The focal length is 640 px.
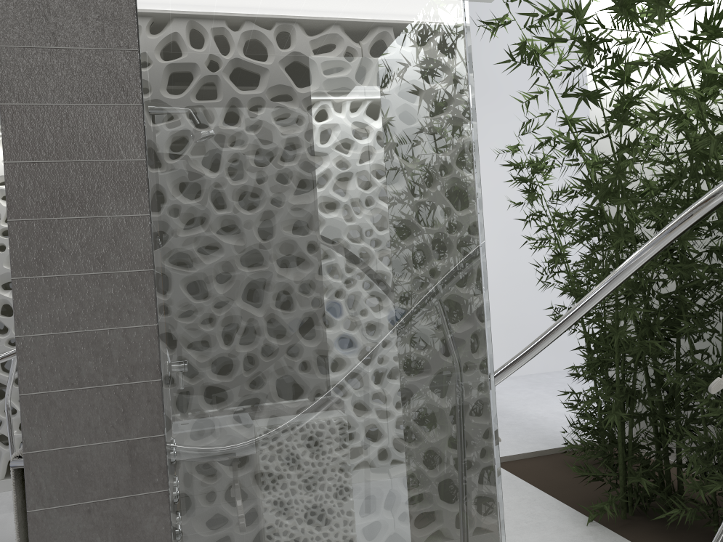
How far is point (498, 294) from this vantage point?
9478mm

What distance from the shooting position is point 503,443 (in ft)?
19.9

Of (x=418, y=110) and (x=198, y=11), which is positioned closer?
(x=198, y=11)

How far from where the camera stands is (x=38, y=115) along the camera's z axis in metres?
1.50

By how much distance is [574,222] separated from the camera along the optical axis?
4.62 m

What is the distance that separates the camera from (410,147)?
175cm

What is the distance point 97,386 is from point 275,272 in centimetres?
50

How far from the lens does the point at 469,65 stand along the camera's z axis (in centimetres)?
180

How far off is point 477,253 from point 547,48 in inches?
117

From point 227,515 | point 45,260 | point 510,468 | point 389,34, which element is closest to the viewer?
point 45,260

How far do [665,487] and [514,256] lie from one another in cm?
545

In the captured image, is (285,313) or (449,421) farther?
(449,421)

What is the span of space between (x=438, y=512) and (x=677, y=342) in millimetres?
3188

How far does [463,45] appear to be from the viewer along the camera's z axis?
5.89 feet

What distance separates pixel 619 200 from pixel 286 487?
2.80 meters

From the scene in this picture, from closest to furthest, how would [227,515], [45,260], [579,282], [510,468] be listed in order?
[45,260] → [227,515] → [579,282] → [510,468]

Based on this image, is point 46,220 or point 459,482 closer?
point 46,220

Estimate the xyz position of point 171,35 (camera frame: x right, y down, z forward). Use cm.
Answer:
(-47, -58, 158)

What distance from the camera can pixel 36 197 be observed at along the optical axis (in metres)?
1.49

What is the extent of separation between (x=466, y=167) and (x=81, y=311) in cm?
106

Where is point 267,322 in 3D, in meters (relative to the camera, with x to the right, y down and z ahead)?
(-0.24, 0.13, 1.63)

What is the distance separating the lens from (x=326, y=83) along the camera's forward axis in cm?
169

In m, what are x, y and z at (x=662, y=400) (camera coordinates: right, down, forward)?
(1.91, 0.83, 4.10)
